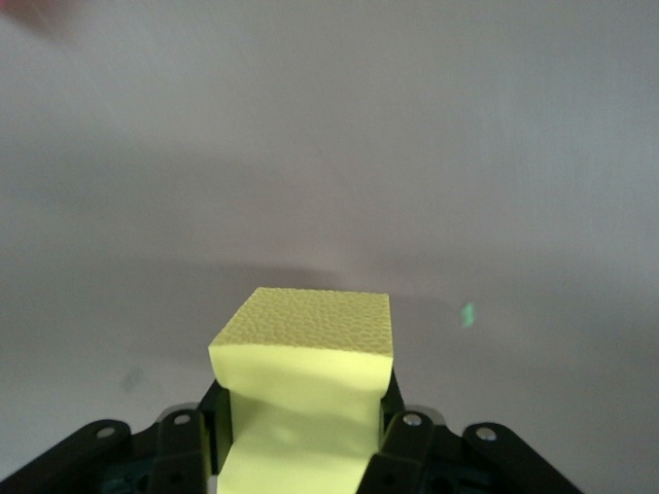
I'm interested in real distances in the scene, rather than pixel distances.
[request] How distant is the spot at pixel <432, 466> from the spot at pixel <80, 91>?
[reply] 9.5 inches.
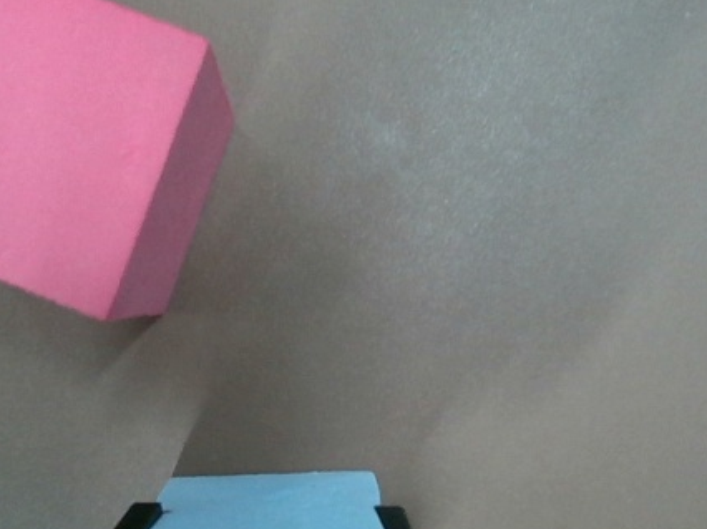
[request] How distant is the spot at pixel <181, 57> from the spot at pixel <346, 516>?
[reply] 4.2 inches.
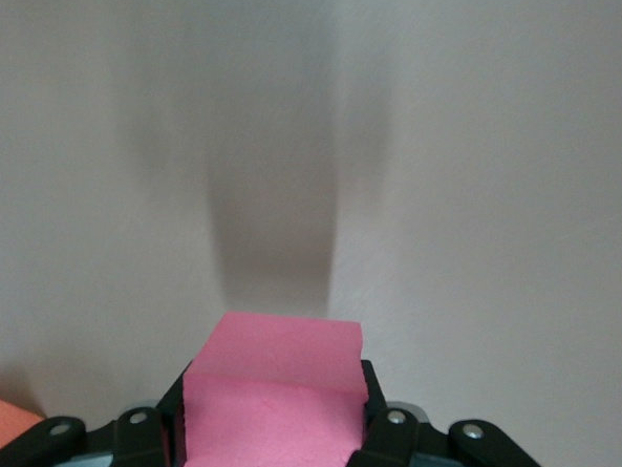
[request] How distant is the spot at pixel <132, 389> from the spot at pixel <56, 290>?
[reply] 3.1 inches.
